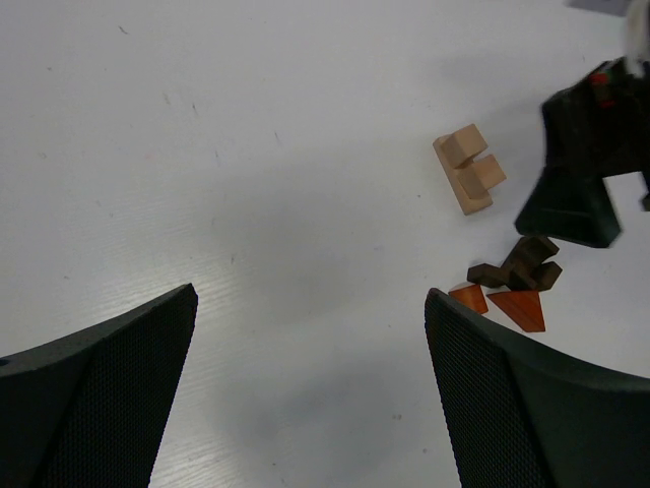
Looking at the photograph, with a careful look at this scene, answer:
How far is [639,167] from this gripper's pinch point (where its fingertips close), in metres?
0.22

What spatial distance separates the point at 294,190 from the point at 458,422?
0.31 m

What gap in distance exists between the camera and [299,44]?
43.7 cm

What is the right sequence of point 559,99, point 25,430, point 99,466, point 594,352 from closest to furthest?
point 25,430, point 99,466, point 559,99, point 594,352

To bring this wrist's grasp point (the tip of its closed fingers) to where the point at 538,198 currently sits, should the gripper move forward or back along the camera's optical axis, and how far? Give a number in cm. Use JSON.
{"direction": "forward", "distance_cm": 13.4}

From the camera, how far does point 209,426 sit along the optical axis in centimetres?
33.4

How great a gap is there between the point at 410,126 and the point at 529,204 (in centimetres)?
19.0

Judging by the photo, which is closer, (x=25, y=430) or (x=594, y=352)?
(x=25, y=430)

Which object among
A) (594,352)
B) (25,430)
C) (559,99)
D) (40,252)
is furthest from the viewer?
(594,352)

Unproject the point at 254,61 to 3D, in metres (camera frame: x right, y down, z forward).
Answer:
(-0.074, -0.197, 0.420)

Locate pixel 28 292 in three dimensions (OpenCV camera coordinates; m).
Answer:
(-0.246, 0.038, 0.328)

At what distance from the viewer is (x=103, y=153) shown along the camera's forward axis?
1.202 ft

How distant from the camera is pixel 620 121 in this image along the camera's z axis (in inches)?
9.06

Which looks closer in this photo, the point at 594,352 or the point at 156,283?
the point at 156,283

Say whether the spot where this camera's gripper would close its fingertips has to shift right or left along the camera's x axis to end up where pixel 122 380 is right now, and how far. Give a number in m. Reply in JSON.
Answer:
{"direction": "left", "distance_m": 0.043}

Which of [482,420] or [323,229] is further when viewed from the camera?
[323,229]

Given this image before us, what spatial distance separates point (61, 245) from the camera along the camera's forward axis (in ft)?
1.12

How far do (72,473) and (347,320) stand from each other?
310 millimetres

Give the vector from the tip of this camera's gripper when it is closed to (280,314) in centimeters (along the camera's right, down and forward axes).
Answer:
(-3.4, 4.5, 21.8)

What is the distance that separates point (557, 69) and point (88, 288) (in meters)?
0.60

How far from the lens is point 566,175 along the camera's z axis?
0.26m

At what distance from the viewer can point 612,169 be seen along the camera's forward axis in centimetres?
24.0

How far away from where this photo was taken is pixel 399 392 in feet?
1.23

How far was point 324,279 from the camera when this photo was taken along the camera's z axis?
1.260 feet

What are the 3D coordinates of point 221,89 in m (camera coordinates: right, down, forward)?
(-0.104, -0.160, 0.405)

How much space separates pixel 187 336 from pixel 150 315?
1.28 inches

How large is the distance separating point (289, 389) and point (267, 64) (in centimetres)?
33.1
